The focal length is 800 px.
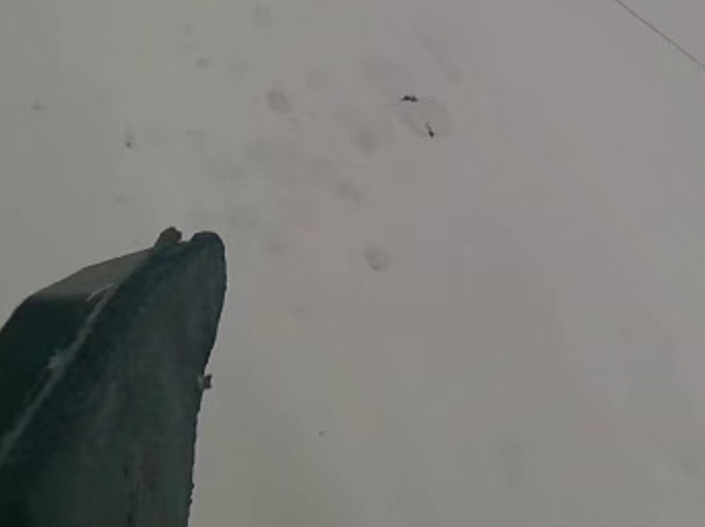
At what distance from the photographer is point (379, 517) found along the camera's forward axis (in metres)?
0.17

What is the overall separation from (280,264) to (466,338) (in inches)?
2.04

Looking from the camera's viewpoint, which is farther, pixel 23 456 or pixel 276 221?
pixel 276 221

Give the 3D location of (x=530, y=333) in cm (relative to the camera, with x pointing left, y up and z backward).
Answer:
(-4.8, -1.9, -22.0)

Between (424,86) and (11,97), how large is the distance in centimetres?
11.5

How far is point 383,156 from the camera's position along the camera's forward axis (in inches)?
8.90

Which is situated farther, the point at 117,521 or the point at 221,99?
the point at 221,99

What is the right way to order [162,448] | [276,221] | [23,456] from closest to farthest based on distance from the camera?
[23,456] < [162,448] < [276,221]

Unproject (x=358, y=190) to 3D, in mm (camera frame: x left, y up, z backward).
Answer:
(-2, 20, -218)

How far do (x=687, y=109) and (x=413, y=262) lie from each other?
0.16m

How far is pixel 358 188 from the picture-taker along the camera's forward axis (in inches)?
8.59

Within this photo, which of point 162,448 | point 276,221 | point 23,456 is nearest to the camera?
point 23,456

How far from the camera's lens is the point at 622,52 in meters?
0.30

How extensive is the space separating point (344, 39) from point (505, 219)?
0.07 meters

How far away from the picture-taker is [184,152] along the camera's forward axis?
201 mm

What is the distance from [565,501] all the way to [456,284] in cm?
6.1

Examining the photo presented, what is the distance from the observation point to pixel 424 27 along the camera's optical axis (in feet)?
0.84

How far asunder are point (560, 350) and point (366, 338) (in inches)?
2.33

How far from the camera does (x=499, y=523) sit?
190mm

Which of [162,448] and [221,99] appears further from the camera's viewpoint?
[221,99]

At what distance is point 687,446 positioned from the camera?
0.23 m

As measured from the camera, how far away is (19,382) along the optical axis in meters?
0.07

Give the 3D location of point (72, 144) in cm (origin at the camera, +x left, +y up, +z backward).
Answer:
(6.3, 2.8, -18.9)
